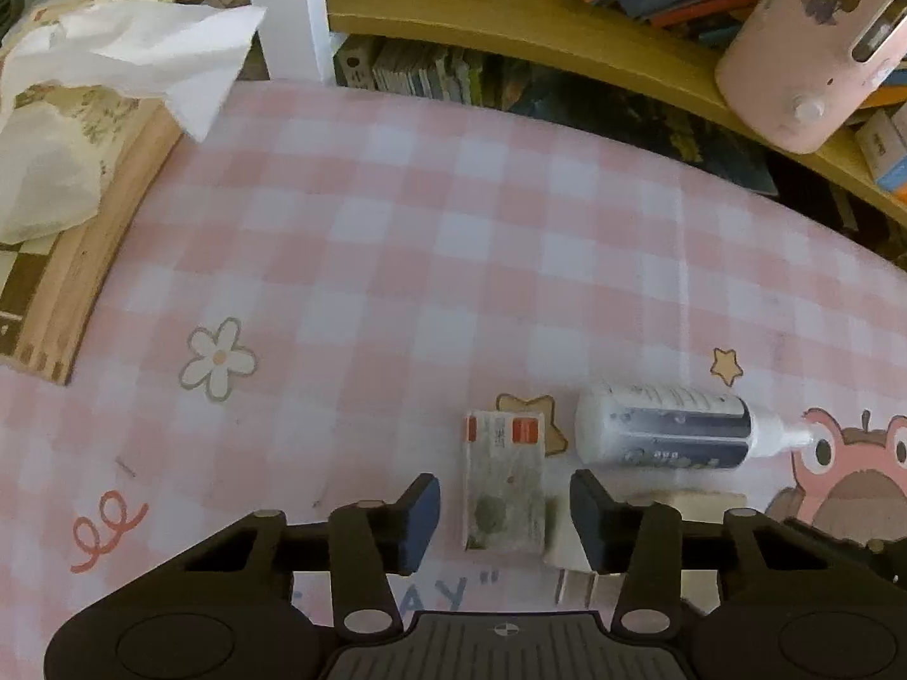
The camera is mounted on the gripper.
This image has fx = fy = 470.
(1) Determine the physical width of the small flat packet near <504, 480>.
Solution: about 0.031 m
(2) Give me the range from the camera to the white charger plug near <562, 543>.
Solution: about 0.167 m
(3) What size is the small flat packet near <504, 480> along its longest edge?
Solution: about 0.055 m
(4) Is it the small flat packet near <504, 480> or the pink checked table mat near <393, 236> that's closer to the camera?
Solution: the small flat packet
